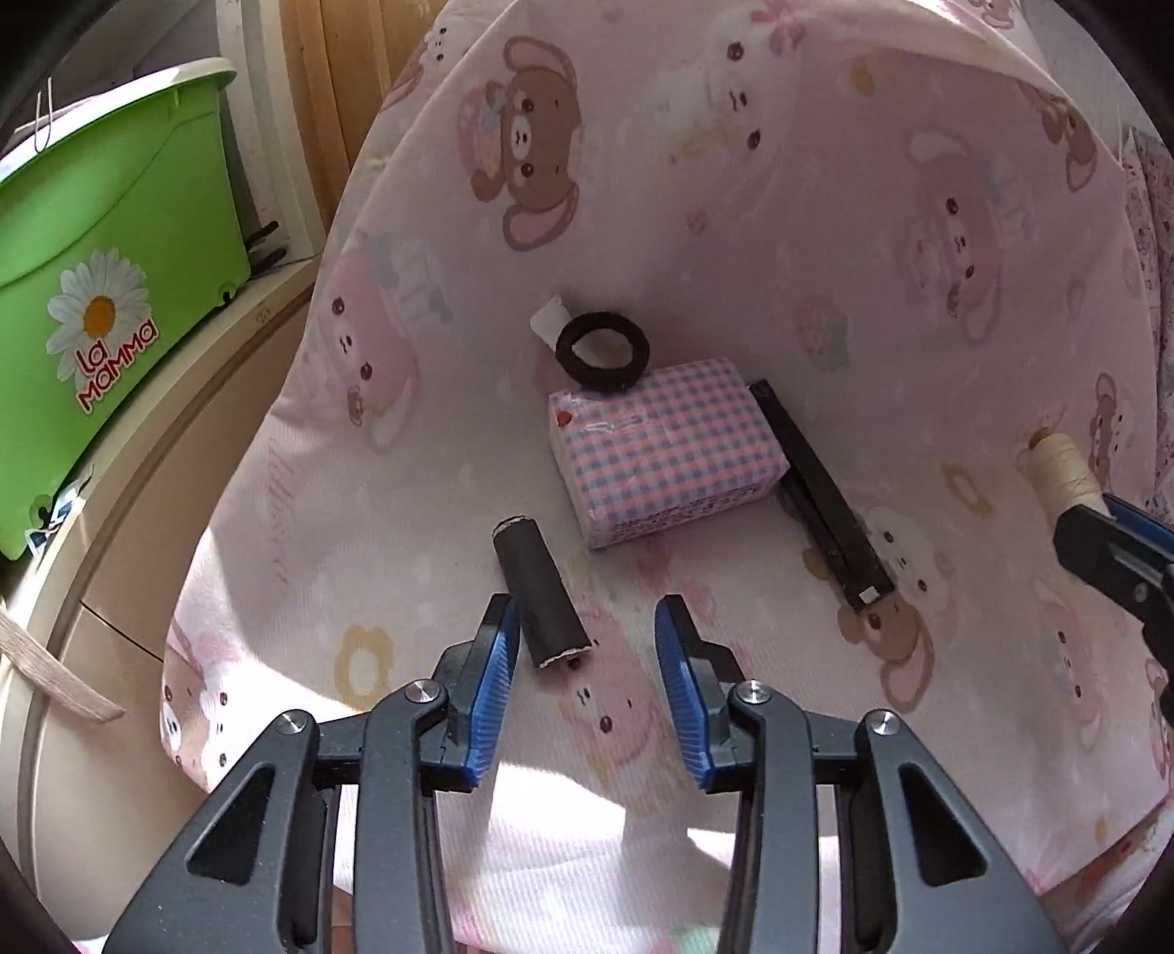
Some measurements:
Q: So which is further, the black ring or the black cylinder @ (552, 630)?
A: the black ring
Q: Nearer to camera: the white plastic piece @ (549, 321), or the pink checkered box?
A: the pink checkered box
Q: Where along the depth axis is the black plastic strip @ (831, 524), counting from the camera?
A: approximately 6 inches
